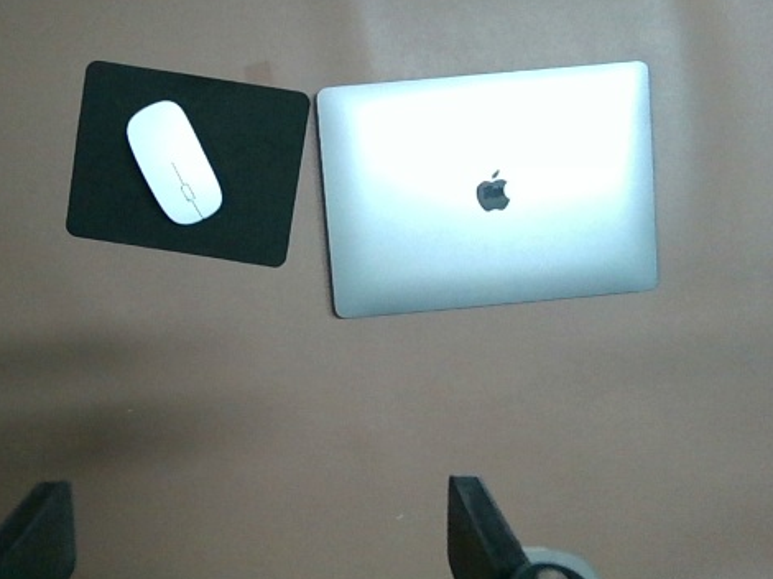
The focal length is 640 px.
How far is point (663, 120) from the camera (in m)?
0.584
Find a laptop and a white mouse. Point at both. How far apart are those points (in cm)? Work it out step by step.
Laptop: pixel (499, 188), depth ≈ 58.5 cm
White mouse: pixel (165, 147), depth ≈ 56.4 cm
Offset across the image ≈ 30.4 cm
Depth offset = 58.5 - 56.4 = 2.1 cm
Straight-line distance = sqrt(offset across the image^2 + depth offset^2) = sqrt(30.4^2 + 2.1^2) = 30.5 cm
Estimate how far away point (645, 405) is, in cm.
60.7
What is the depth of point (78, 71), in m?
0.579
